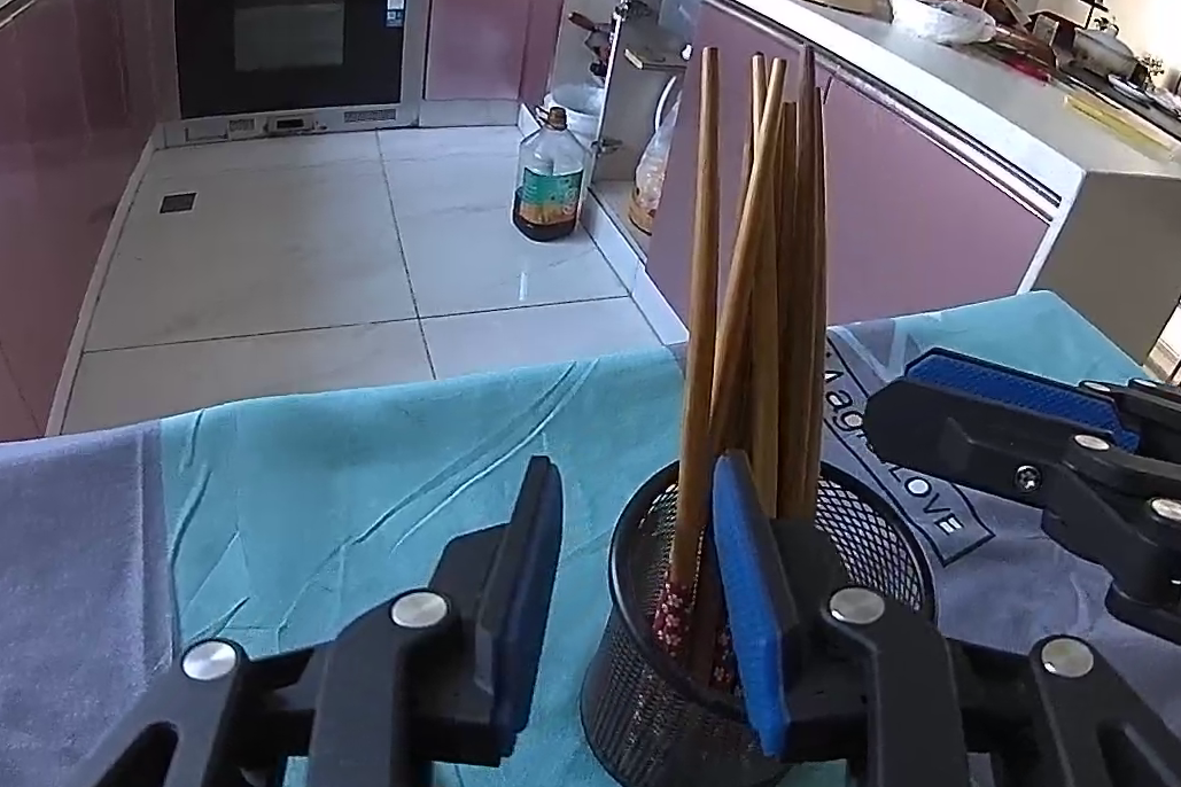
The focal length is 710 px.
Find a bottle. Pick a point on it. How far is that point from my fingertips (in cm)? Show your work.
Where the fingertips would meet: pixel (630, 476), depth ≈ 13.1 cm
Bottle: pixel (549, 187), depth ≈ 172.2 cm
Forward = object depth − fingertip depth = 172.2 − 13.1 = 159.1 cm
Right of the fingertips ≈ -20.2 cm
Down from the fingertips ≈ -29.4 cm
Straight-line distance = √(forward² + right² + down²) = √(159.1² + (-20.2)² + (-29.4)²) = 163.0 cm
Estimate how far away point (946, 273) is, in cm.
76.1
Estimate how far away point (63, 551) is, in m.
0.191
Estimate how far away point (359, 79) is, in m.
2.038
